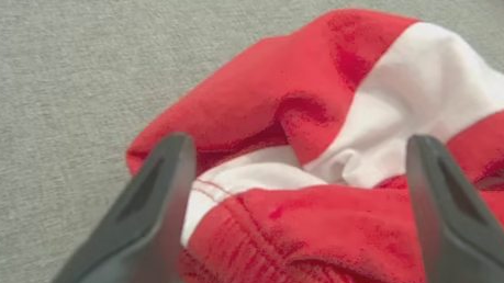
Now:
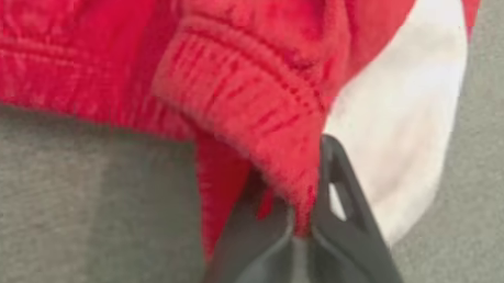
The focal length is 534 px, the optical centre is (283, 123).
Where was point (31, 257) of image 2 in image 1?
out of view
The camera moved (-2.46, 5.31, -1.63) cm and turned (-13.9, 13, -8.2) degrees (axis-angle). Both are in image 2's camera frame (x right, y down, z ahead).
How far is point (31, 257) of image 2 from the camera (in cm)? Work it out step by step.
Same point in image 1: out of view, so can't triangulate
Estimated depth ≈ 13.4 cm
